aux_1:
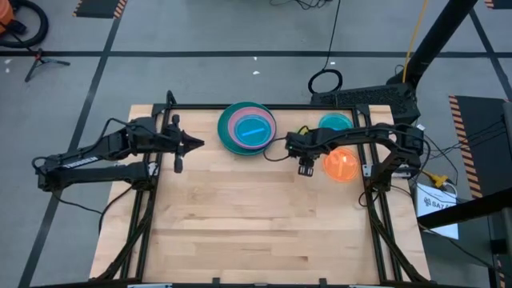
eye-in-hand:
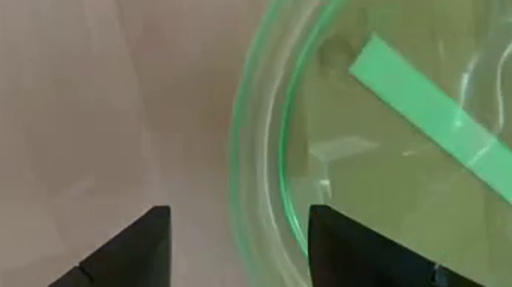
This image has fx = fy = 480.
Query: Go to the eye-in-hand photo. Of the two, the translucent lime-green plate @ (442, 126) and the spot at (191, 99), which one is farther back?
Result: the translucent lime-green plate @ (442, 126)
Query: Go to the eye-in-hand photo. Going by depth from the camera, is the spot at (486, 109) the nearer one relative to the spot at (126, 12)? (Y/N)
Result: N
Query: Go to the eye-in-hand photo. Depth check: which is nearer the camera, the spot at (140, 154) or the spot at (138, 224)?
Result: the spot at (138, 224)
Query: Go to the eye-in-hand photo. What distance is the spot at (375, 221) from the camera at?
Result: 14.9 cm
